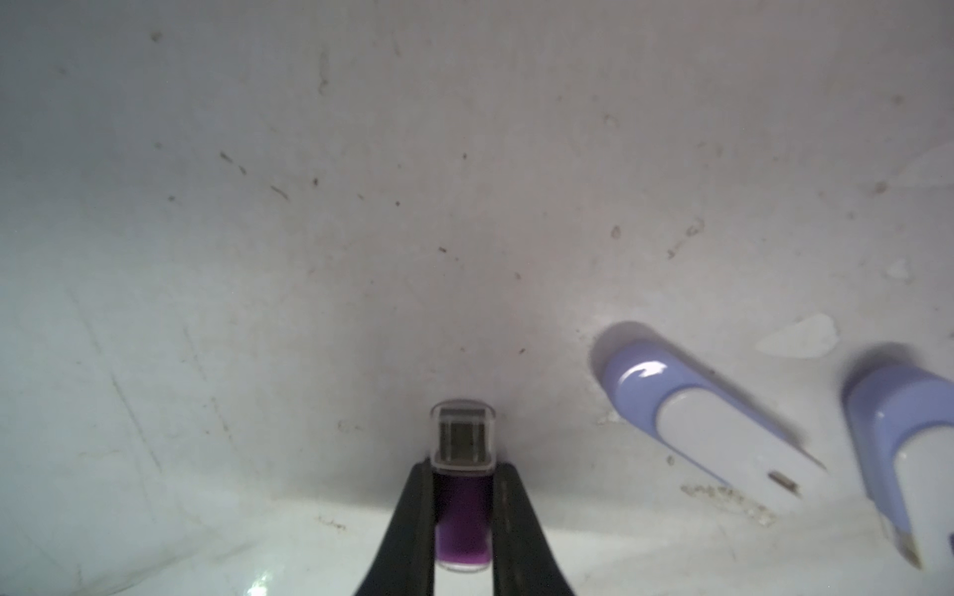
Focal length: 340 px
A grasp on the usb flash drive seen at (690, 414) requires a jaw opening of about 0.017m.
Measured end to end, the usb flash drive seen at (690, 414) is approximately 0.058m.
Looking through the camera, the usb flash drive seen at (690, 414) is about 0.077m away.
